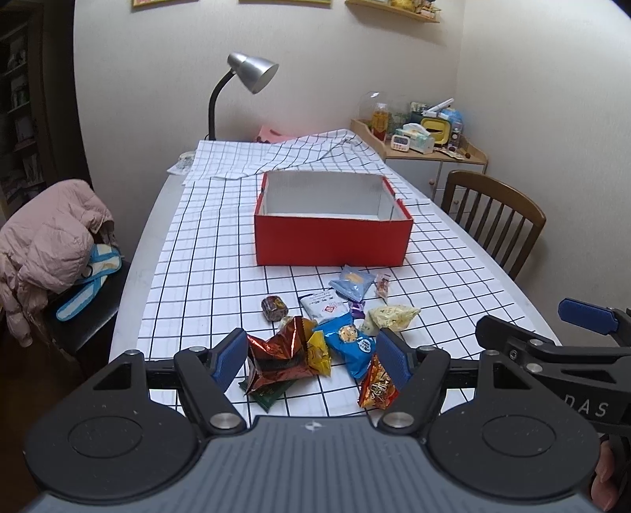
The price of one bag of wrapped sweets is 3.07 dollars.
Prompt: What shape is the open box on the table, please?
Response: The box is rectangular.

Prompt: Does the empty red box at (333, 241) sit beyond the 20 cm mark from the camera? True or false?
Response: True

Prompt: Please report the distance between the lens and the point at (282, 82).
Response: 110.1 cm

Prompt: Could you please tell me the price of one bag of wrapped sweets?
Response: One bag of wrapped sweets is priced at 3.07 dollars.

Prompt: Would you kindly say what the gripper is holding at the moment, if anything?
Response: The gripper does not appear to be holding anything.

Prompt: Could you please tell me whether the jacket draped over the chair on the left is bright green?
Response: No, it's pale pink.

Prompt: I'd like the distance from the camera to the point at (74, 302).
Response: 77.9 cm

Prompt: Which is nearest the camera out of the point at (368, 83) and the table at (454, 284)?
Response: The table at (454, 284)

